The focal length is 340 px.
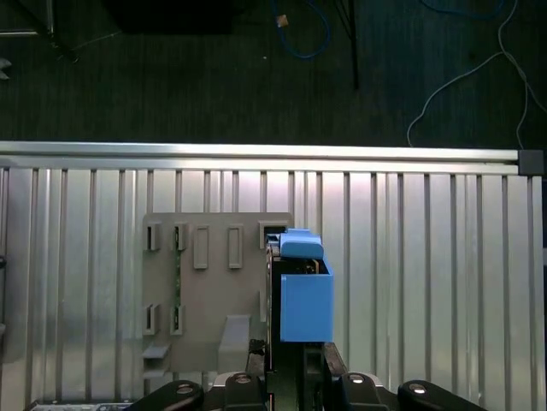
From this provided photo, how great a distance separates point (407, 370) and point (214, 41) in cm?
127.5

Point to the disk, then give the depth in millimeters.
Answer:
(307, 295), 119 millimeters

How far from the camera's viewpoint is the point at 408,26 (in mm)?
1342

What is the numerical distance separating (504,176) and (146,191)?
1.716 feet

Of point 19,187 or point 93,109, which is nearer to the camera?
point 19,187

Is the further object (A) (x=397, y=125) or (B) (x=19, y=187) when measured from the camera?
(A) (x=397, y=125)

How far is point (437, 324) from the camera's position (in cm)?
48.6

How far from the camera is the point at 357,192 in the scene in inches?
19.14

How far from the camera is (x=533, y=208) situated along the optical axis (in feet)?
1.635

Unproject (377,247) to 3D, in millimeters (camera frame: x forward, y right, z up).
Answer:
(485, 149, -55)

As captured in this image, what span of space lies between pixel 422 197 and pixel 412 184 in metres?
0.024

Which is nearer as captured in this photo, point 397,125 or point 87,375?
point 87,375

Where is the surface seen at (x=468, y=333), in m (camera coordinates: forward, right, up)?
(0.488, 0.284, -0.180)

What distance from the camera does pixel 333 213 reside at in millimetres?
483

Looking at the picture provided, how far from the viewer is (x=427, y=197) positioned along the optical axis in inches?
19.39

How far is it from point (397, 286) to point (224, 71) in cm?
109.9

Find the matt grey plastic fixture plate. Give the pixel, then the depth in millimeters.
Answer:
[205, 282], 460 millimeters

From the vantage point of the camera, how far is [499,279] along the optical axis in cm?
49.3

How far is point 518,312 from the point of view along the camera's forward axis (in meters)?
0.493
